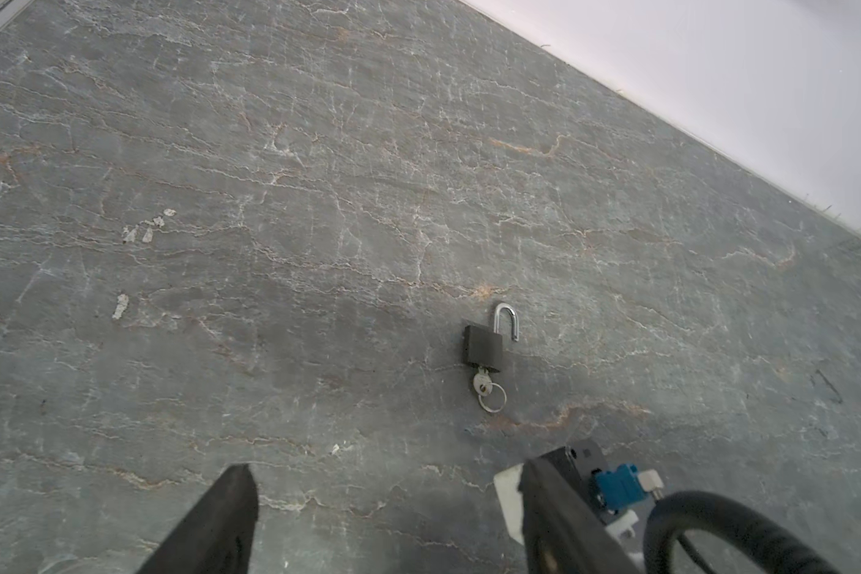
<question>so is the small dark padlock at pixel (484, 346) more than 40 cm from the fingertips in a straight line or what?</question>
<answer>no</answer>
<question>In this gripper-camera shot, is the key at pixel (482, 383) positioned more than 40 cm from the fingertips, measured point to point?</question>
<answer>no</answer>
